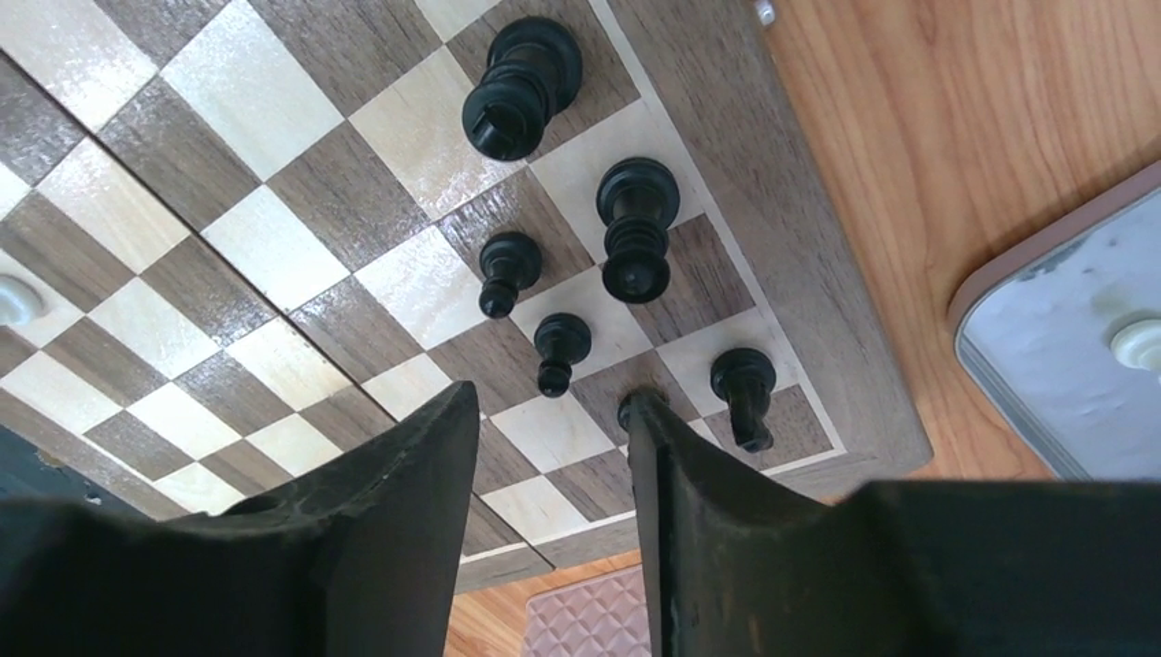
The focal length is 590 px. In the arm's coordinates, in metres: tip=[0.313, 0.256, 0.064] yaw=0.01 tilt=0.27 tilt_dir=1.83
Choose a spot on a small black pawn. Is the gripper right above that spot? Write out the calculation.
Small black pawn: at (562, 338)
Where the gripper would land: (552, 388)
Offset right in the image ≈ 0.001 m
Offset up in the image ≈ 0.008 m
Image right, in the arm's axes = (cos(yaw), sin(yaw)) = (cos(0.01), sin(0.01)) = (1.000, 0.010)
Image up, in the arm's axes = (-sin(yaw), cos(yaw)) = (-0.010, 1.000)
Move = offset right * image right + offset up * image up = 0.001 * (1.000, 0.010) + 0.008 * (-0.010, 1.000) = (0.001, 0.008) m
Goal = tip + move = (0.313, 0.256) + (0.001, 0.008) = (0.314, 0.264) m
Distance to move = sqrt(0.001^2 + 0.008^2) = 0.008 m
Lined up (within 0.02 m)? 0.008 < 0.02, so yes
